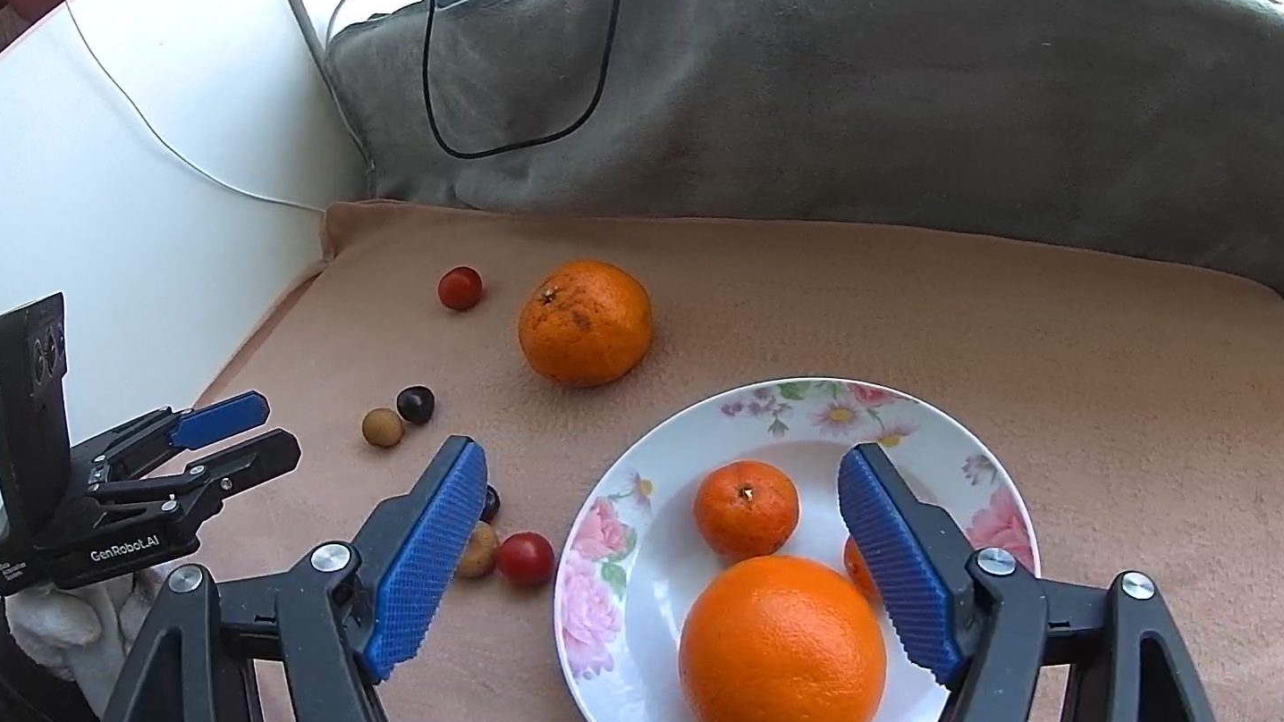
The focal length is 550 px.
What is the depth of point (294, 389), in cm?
36.3
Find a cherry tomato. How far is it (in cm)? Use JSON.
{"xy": [460, 286], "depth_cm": 37.4}
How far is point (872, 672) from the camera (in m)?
0.120
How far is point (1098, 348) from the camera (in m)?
0.223
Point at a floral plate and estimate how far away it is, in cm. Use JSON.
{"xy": [924, 427], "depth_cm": 20.4}
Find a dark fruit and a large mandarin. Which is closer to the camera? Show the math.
Dark fruit: pixel (416, 405), depth ≈ 30.7 cm
Large mandarin: pixel (586, 322), depth ≈ 27.3 cm
Depths: 27.3 < 30.7
Answer: large mandarin
